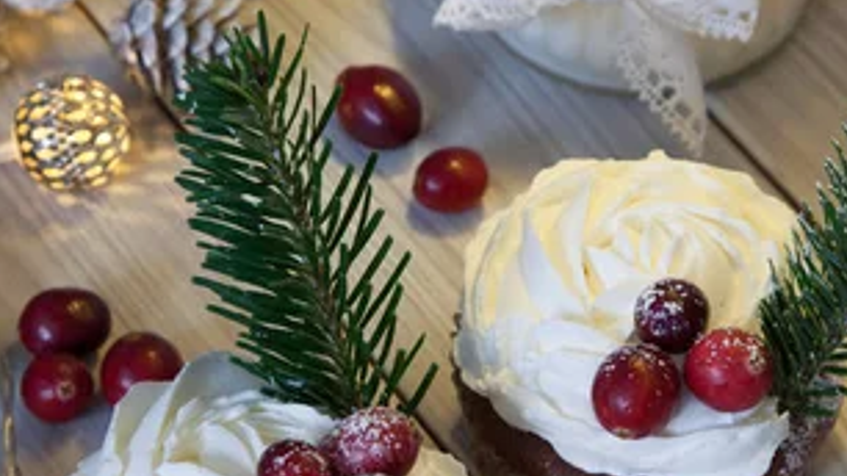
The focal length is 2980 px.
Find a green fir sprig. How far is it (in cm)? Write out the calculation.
Position in the image: (292, 233)
Edges: (231, 40), (358, 408)
Span in the image = √((358 - 231)² + (408 - 40)²) = 389 px
Real span ≈ 7.1 cm
Distance from the camera = focal length · real span / span in the image = 2980 · 7.1 / 389 = 54.4 cm
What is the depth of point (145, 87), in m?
0.664
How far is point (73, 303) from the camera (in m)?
0.619
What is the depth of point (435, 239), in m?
0.647
